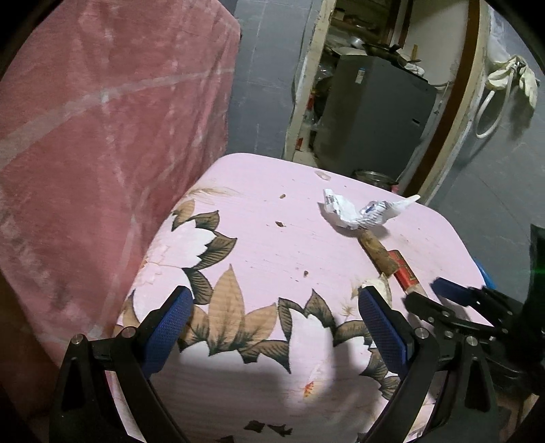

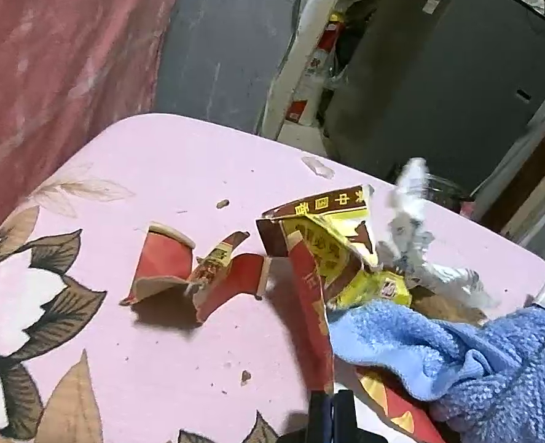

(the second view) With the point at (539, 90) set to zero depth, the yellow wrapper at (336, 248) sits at -825 millimeters.
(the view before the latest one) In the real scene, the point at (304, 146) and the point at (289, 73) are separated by 1104 millimeters, point to point.
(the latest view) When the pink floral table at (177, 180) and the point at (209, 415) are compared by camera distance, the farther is the pink floral table at (177, 180).
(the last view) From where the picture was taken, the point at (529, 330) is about 110 millimeters away.
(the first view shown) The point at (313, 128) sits 1489 millimeters from the camera.
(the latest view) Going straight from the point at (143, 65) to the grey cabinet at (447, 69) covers 885 millimeters.
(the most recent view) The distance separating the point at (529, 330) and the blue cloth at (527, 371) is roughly 18 millimeters.
